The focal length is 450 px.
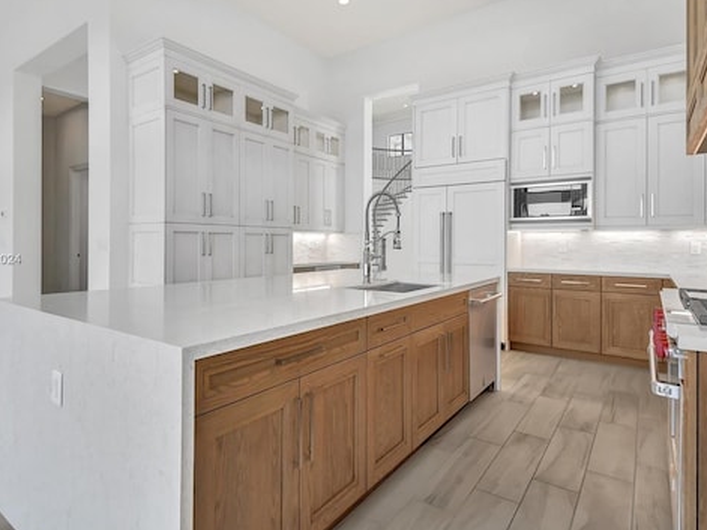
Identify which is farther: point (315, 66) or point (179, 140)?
point (315, 66)

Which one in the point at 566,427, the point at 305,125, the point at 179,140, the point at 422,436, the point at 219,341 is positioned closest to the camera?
the point at 219,341

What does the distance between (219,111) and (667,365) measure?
397 cm

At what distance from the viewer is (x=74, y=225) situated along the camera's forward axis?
24.7 feet

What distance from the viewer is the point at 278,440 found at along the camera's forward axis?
138 cm

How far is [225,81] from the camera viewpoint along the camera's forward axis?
14.0ft

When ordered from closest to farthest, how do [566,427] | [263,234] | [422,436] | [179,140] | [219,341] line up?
[219,341] → [422,436] → [566,427] → [179,140] → [263,234]

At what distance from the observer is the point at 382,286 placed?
2771mm

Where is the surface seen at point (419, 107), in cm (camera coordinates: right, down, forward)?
(76, -188, 545)

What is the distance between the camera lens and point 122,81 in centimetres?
393

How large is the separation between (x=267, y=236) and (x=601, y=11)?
4224 millimetres

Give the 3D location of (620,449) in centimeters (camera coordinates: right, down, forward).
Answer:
(143, 100, 261)

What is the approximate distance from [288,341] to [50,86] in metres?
6.60

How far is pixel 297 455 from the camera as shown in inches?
57.6

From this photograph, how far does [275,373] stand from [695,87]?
1706 millimetres

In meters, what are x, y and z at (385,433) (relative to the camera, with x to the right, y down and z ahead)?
(0.13, 0.74, 2.02)

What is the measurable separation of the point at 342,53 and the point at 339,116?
94 centimetres

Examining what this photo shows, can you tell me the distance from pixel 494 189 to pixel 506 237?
53 centimetres

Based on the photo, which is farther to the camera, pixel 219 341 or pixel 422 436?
pixel 422 436

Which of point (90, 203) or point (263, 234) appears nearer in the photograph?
point (90, 203)

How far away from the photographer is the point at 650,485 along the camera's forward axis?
2.22 m

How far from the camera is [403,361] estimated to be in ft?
7.04

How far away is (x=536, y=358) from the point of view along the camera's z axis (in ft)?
15.4
